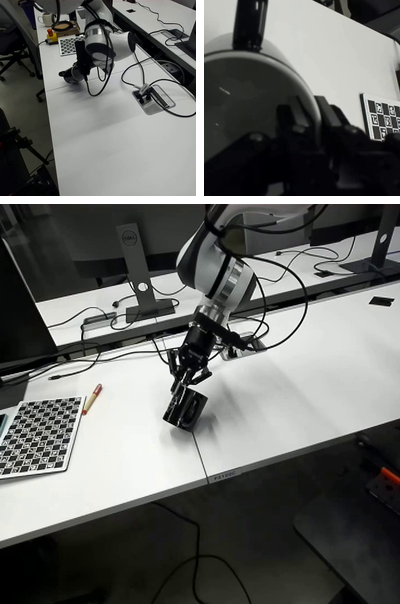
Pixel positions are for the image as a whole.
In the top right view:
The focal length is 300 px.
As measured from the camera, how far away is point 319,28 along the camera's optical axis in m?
0.415

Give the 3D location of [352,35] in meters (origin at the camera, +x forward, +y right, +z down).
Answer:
(0.496, 0.081, -0.101)

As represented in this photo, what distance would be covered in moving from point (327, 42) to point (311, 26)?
38mm

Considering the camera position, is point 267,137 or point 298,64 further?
point 298,64

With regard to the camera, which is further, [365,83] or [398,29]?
[398,29]

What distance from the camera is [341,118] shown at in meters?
0.149

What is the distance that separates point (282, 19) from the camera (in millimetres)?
349

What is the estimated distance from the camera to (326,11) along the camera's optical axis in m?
0.442

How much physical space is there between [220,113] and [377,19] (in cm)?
72.2

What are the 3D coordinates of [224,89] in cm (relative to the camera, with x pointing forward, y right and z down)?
(20.2, -5.5, -0.6)

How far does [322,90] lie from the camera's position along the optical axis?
1.273 feet

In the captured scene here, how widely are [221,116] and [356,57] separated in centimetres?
32.7

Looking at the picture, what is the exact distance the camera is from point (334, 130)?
137mm

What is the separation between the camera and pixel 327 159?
0.350 ft

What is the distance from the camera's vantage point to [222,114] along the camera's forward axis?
208 mm

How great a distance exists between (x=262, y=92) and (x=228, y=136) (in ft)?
0.139

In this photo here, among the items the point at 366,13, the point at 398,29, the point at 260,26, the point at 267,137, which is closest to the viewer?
the point at 267,137
